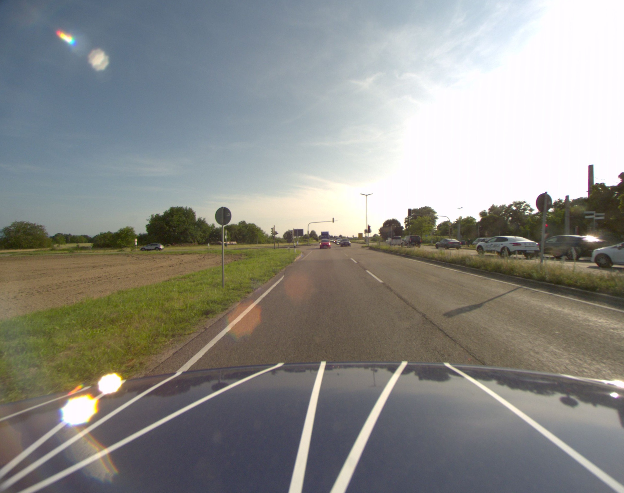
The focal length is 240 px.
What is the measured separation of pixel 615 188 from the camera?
22.9 metres

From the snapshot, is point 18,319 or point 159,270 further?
point 159,270

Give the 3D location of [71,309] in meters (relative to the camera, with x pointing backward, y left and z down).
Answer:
(-7.97, 7.49, 1.96)

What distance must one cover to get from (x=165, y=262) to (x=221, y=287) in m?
19.3

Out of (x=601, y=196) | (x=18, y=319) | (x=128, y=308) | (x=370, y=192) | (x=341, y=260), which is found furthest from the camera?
(x=370, y=192)

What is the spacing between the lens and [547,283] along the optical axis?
20.3 feet

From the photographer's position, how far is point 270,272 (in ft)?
37.4

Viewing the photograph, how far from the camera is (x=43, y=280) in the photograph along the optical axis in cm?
1475

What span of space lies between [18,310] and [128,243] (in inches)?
3034

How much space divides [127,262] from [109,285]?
16.1 m

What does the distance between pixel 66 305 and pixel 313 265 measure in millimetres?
10599

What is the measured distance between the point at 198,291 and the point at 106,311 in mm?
2279

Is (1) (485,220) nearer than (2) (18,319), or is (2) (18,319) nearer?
(2) (18,319)

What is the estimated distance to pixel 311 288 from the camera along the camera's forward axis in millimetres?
8016

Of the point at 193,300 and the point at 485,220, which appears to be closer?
the point at 193,300

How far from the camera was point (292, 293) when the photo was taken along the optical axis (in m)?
7.48

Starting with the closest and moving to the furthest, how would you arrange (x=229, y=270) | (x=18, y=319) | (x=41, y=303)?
(x=18, y=319)
(x=41, y=303)
(x=229, y=270)

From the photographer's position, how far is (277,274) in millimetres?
10812

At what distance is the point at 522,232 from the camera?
2584 inches

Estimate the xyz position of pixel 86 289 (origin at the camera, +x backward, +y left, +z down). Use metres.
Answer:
(-11.30, 10.00, 1.89)

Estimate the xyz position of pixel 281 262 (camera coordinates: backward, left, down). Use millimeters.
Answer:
(-16035, 1933, 1045)

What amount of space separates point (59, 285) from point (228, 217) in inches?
440

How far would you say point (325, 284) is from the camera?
866 centimetres
